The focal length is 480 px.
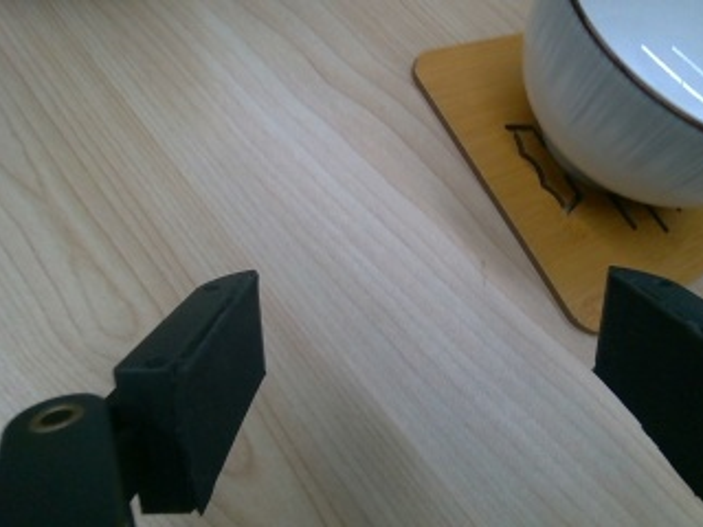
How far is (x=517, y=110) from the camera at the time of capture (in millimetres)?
204

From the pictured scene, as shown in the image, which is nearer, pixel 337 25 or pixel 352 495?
pixel 352 495

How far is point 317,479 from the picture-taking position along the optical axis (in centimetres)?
13.5

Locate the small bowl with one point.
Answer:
(686, 99)

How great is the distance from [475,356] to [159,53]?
16.0cm

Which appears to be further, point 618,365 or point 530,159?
point 530,159

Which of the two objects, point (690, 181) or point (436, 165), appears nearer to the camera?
point (690, 181)

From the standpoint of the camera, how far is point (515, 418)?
0.493 feet

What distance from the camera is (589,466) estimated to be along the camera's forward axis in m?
0.148

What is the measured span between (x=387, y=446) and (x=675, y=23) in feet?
0.687

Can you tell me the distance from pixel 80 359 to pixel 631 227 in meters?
0.196

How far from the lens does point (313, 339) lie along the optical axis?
0.494ft

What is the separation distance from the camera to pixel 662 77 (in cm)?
20.1

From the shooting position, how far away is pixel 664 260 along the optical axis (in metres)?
0.177

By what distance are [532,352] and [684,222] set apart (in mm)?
93

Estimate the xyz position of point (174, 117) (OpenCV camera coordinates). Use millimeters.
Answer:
(-62, -52, 174)

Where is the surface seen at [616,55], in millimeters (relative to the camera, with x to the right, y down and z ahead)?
(74, -58, 128)

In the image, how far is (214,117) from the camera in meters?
0.177
